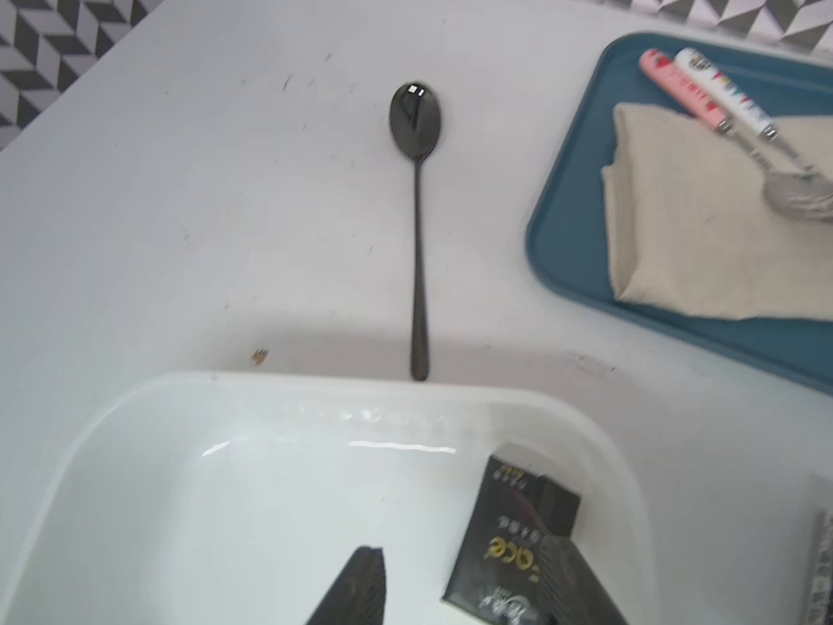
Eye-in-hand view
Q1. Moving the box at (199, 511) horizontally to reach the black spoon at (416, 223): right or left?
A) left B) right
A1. B

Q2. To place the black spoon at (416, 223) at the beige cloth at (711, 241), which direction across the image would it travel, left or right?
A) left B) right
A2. B

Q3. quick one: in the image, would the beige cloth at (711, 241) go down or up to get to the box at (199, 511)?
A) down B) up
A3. A

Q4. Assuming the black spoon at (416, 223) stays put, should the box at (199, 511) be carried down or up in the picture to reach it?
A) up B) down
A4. A

